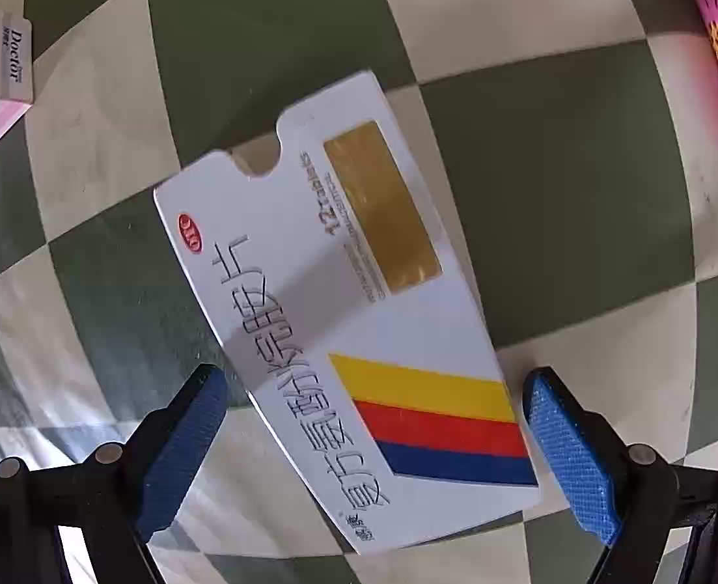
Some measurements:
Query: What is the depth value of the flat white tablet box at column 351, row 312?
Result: 0.106 m
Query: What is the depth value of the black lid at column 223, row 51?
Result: not in this picture
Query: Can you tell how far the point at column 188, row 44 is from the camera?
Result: 0.106 m
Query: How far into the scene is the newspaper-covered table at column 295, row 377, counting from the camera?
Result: not in the image
